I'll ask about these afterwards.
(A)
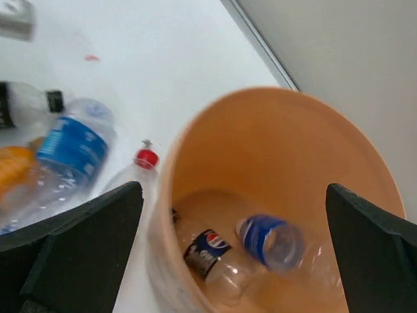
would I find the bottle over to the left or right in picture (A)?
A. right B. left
A.
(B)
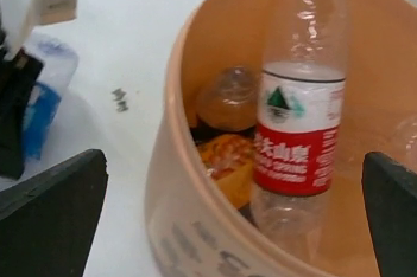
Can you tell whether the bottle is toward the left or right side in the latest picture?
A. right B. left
A.
